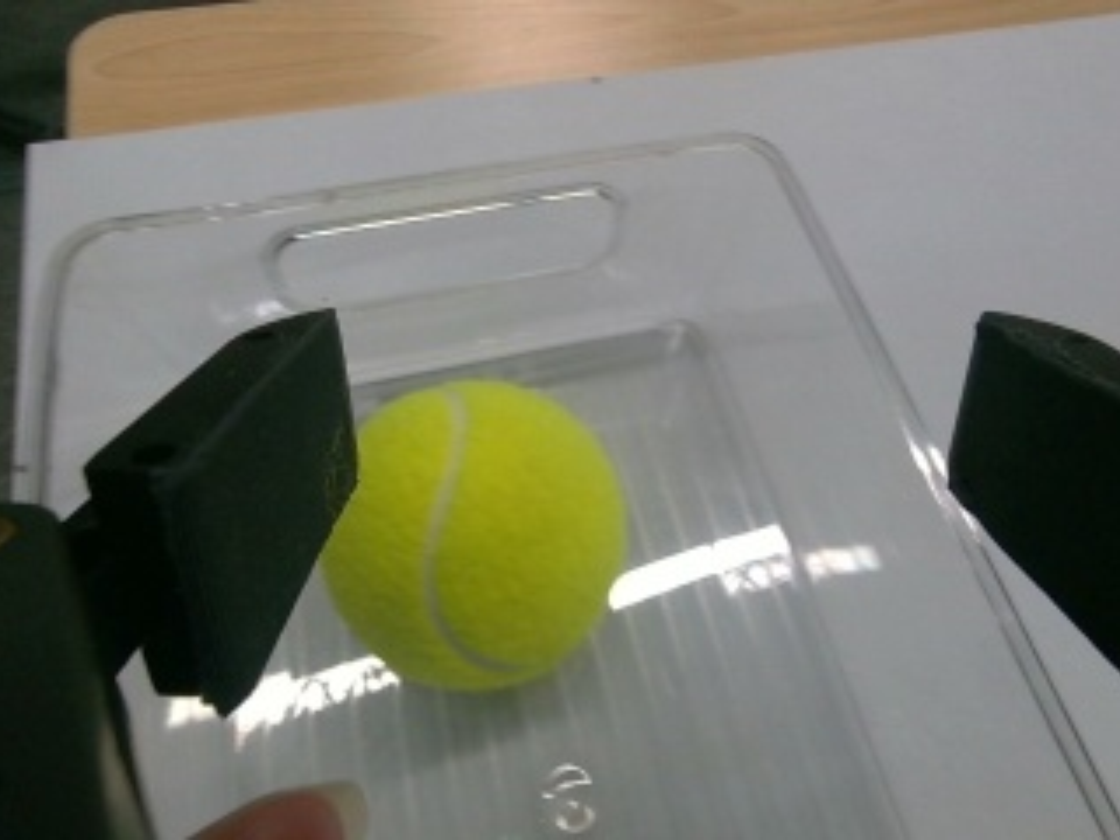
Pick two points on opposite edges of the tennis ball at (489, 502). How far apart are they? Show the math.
Physical size ≈ 6.4 cm
Edge pixels: (434, 683), (524, 388)
Apparent size = sqrt((524 - 434)^2 + (683 - 388)^2) = 308 px
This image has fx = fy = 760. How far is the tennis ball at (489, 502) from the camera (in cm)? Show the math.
Depth = focal length * physical size / apparent size = 760 * 6.4 / 308 = 15.8 cm
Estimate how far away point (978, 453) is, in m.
0.10
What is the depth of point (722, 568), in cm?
20.8
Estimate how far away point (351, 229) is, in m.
0.17
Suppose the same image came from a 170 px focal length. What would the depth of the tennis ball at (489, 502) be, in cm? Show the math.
Depth = focal length * physical size / apparent size = 170 * 6.4 / 308 = 3.5 cm
